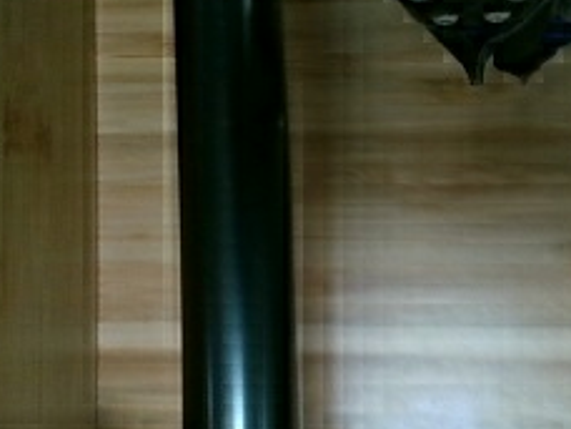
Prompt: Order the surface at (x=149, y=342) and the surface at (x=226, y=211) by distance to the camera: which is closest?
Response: the surface at (x=226, y=211)

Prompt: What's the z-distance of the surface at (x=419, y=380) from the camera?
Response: 19.4 centimetres

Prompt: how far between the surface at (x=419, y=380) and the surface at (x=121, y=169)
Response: 9.9 centimetres

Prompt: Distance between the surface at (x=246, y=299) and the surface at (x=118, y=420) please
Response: 8.0 centimetres

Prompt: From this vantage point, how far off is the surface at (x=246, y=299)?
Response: 14.5 centimetres

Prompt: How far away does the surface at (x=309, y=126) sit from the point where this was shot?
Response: 20.8 centimetres

